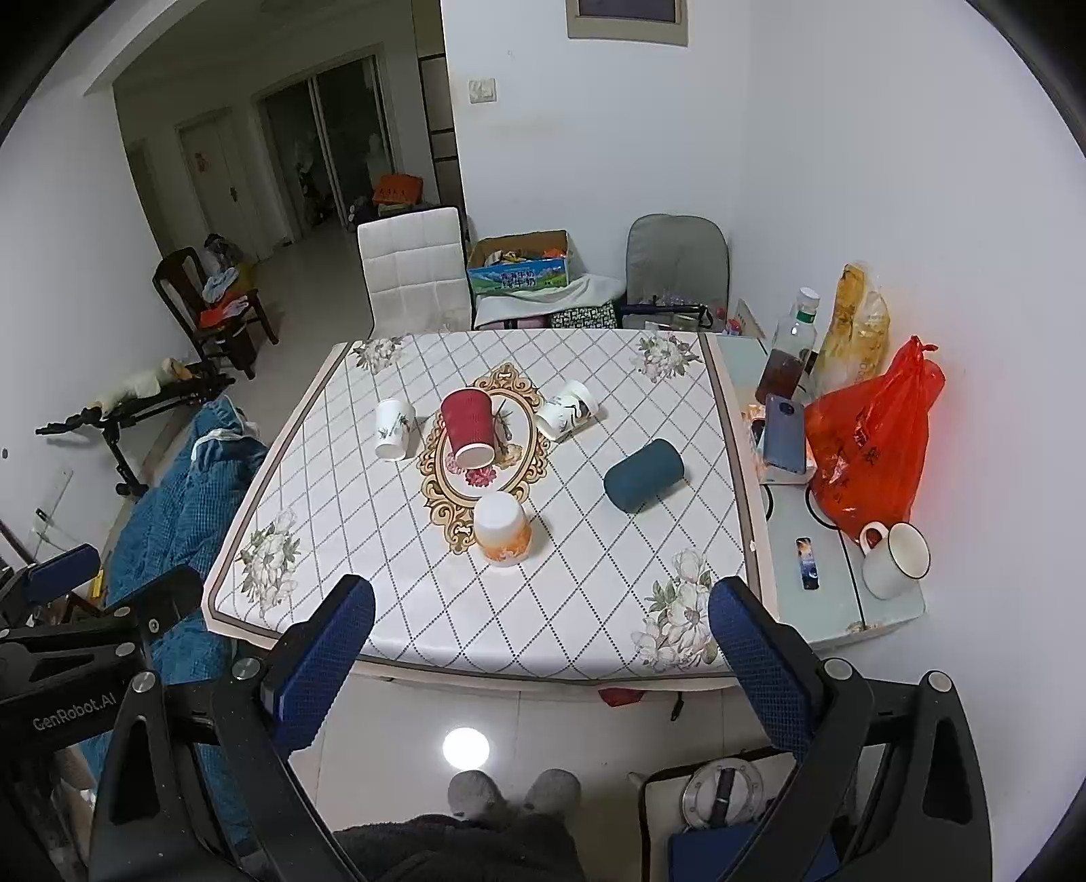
[request] If the robot shifts sideways to the camera's left, does it go toward or away from the red plastic bag near (x=873, y=442)?
[reply] Away from.
[request] If you cut the photo vertically between the phone and the white printed cup near (x=569, y=411), would the white printed cup near (x=569, y=411) be on the right-hand piece?
[reply] No.
[request] After a horizontal mirror of the image, is the white printed cup near (x=569, y=411) found to the left or right of the phone?
[reply] Right.
[request] Turn this picture through a half turn: is the red plastic bag near (x=873, y=442) then on the right or left of it?
[reply] Left.
